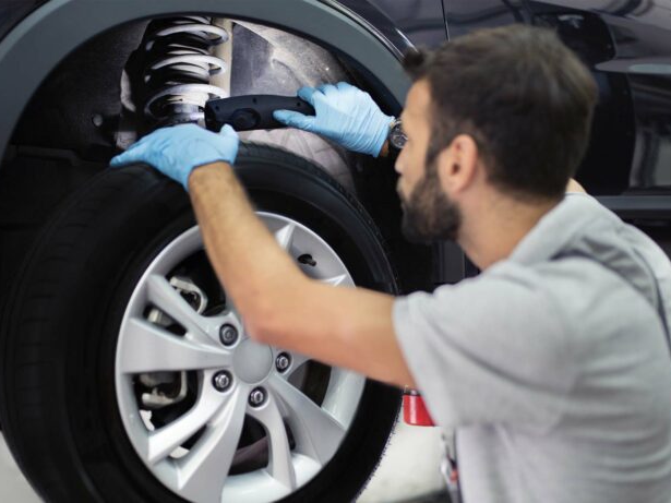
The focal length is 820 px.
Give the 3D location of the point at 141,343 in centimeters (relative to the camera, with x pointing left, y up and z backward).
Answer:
(34, -16, -141)

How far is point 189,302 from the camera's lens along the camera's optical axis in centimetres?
157

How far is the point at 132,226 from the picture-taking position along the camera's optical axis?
1.40 metres

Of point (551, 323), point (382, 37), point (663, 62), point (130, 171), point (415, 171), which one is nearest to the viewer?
point (551, 323)

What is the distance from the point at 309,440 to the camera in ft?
5.19

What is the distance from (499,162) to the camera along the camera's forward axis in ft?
3.39

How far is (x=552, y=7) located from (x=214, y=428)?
124 cm

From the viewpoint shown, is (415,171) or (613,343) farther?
(415,171)

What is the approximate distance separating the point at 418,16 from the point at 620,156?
62 cm

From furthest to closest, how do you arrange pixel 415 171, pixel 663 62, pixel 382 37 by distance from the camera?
1. pixel 663 62
2. pixel 382 37
3. pixel 415 171

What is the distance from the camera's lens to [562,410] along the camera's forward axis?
3.08 ft

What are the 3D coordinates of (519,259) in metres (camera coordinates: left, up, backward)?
(-0.23, -0.01, -1.00)

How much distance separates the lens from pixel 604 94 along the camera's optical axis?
77.1 inches

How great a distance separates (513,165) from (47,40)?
86 cm

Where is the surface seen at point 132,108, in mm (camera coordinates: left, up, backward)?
(449, 317, -1798)

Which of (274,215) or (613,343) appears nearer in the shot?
(613,343)

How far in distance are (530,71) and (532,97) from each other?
32mm

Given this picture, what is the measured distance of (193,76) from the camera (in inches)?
68.5

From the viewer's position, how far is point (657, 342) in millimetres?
999

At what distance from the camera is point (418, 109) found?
3.63ft

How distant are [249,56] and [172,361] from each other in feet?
2.65

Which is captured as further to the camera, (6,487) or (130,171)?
(6,487)

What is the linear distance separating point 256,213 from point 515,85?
64cm
